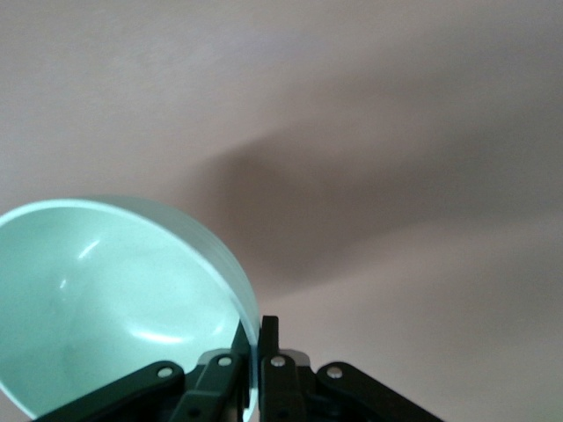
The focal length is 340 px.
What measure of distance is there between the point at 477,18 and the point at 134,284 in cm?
26.5

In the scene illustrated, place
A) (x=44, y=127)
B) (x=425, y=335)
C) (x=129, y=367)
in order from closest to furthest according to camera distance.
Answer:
1. (x=129, y=367)
2. (x=44, y=127)
3. (x=425, y=335)

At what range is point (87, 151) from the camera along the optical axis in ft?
0.89

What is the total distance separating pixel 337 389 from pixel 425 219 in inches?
8.11

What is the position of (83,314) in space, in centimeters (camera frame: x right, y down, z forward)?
(-10.3, 5.2, 17.3)

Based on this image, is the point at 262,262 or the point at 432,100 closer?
the point at 432,100

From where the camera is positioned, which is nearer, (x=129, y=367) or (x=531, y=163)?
(x=129, y=367)

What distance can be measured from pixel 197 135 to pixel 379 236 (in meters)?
0.17

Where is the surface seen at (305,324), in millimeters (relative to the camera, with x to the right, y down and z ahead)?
(21, 108, 326)

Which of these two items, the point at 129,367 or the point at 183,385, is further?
the point at 129,367

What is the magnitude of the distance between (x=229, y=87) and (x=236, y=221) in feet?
0.35

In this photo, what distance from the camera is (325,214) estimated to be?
279 mm

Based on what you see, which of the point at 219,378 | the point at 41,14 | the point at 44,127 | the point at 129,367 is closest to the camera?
the point at 219,378

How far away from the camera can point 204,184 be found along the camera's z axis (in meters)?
0.28

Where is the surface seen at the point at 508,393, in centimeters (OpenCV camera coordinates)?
(23.1, 18.6, 34.6)

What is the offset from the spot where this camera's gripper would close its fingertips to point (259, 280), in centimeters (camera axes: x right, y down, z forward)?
(-1.1, 0.2, 14.5)

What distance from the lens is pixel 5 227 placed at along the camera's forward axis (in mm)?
131

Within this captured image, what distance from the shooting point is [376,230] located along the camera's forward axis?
0.926 ft

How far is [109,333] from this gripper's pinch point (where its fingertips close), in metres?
0.08

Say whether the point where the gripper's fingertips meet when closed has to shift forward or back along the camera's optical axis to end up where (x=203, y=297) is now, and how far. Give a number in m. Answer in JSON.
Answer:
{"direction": "forward", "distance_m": 0.021}

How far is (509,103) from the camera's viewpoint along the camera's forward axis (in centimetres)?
23.7

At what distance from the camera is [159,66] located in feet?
0.79

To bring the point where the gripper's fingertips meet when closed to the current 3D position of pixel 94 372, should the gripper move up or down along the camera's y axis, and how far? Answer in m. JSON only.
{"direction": "down", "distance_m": 0.022}

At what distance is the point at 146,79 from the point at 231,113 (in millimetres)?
66

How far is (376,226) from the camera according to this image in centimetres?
28.0

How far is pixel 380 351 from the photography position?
1.093 ft

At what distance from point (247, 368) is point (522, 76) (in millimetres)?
254
